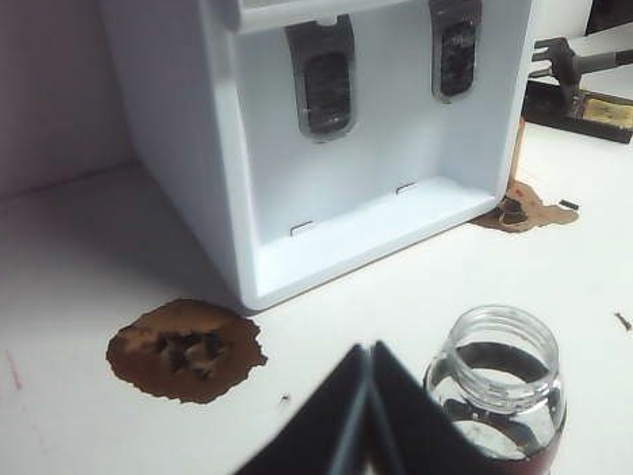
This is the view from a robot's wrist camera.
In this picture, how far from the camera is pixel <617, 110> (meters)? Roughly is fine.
0.64 meters
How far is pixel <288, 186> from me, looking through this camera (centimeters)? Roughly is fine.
45 centimeters
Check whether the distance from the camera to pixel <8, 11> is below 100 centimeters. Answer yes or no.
yes
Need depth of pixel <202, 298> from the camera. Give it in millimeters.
466 millimeters
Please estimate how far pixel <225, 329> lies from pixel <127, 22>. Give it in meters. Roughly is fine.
0.23 meters
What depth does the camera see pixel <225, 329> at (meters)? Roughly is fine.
0.44 meters
